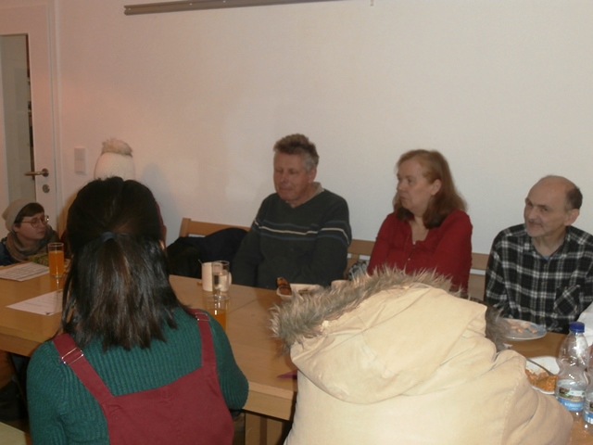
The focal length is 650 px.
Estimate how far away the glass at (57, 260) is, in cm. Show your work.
Edges: (55, 242), (57, 278)
Physical span ≈ 14.3 cm
Apparent span = √((57 - 55)² + (278 - 242)²) = 36 px
Distance from the camera = focal length · physical span / apparent span = 650 · 14.3 / 36 = 258.2 cm
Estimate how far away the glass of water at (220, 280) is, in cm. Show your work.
Edges: (220, 260), (221, 295)
Physical span ≈ 12.9 cm
Apparent span = √((221 - 220)² + (295 - 260)²) = 35 px
Distance from the camera = focal length · physical span / apparent span = 650 · 12.9 / 35 = 239.6 cm
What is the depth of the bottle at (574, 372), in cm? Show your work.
Edges: (576, 321), (570, 411)
Physical span ≈ 20.4 cm
Apparent span = √((576 - 570)² + (411 - 321)²) = 90 px
Distance from the camera = focal length · physical span / apparent span = 650 · 20.4 / 90 = 147.3 cm
